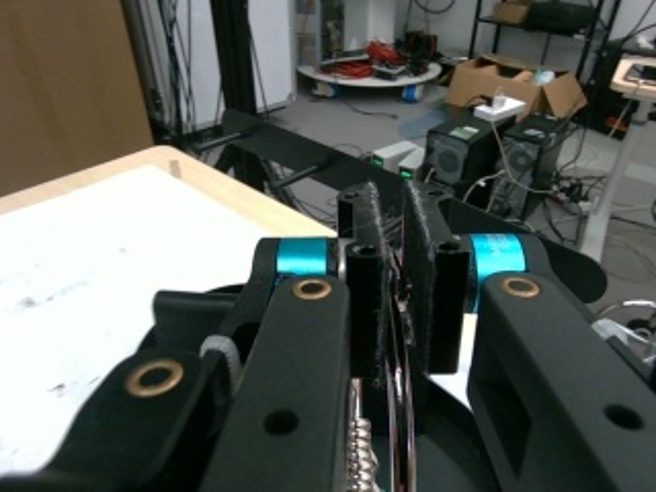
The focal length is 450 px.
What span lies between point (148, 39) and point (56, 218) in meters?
1.535

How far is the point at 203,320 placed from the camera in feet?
0.973

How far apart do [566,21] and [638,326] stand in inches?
77.55

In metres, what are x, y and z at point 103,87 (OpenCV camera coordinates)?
(-0.860, -0.612, 1.758)

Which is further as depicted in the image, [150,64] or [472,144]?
[150,64]

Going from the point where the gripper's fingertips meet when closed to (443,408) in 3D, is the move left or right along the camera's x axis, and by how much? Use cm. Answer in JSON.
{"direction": "right", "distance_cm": 6.9}

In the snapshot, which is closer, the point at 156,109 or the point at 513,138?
the point at 513,138

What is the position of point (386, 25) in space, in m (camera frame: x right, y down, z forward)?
(0.404, -1.514, 3.027)

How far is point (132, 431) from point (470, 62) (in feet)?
9.190

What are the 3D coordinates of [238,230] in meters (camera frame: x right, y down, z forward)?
(-0.103, -0.018, 0.526)

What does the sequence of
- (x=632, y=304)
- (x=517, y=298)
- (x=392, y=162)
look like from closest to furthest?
(x=517, y=298) → (x=632, y=304) → (x=392, y=162)

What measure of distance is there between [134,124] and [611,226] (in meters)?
1.979

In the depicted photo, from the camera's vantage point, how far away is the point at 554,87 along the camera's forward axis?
84.25 inches

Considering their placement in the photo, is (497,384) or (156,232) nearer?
(497,384)

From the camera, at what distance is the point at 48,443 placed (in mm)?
319

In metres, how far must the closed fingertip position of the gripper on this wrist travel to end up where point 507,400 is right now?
0.047

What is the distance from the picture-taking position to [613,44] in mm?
2208

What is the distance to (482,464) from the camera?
29.4 cm

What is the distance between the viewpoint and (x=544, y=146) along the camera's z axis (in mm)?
1494

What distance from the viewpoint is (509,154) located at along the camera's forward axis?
155.0cm

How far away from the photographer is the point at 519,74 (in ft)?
7.558

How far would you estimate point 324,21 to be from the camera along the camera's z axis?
113.90 inches

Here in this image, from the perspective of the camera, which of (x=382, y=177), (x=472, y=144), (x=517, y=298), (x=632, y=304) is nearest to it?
(x=517, y=298)

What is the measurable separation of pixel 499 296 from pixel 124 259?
479mm

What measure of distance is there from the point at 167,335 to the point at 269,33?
2293 mm

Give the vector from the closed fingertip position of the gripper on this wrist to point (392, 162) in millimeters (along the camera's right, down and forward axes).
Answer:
(245, -339, 1664)

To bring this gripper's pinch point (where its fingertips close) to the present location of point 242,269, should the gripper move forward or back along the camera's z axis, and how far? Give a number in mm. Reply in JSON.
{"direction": "forward", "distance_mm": 357}
